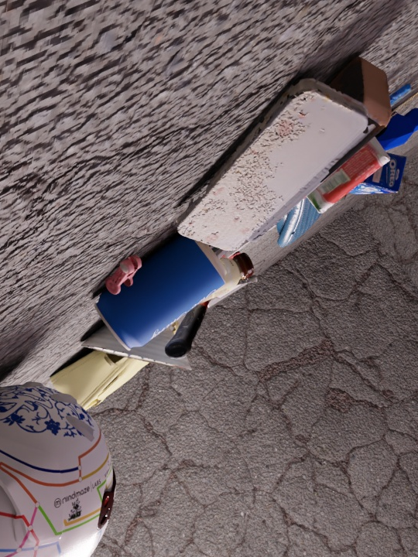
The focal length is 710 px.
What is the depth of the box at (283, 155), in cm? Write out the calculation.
Opposite edges: (190, 238), (378, 68)
Real size across the line of sight ≈ 23.8 cm
Size in the image = √((378 − 190)² + (238 − 68)²) = 253 px
Depth = focal length × real size ÷ size in the image = 710 × 23.8 ÷ 253 = 66.8 cm
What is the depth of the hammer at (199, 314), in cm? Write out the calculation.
Opposite edges: (252, 276), (174, 357)
Real size across the line of sight ≈ 18.1 cm
Size in the image = √((252 − 174)² + (357 − 276)²) = 112 px
Depth = focal length × real size ÷ size in the image = 710 × 18.1 ÷ 112 = 114.7 cm
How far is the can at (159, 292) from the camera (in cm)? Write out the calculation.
Opposite edges: (107, 326), (208, 250)
Real size across the line of sight ≈ 14.7 cm
Size in the image = √((208 − 107)² + (326 − 250)²) = 126 px
Depth = focal length × real size ÷ size in the image = 710 × 14.7 ÷ 126 = 82.8 cm
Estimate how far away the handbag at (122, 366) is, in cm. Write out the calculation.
Opposite edges: (49, 381), (175, 330)
Real size across the line of sight ≈ 25.1 cm
Size in the image = √((175 − 49)² + (381 − 330)²) = 136 px
Depth = focal length × real size ÷ size in the image = 710 × 25.1 ÷ 136 = 131.0 cm
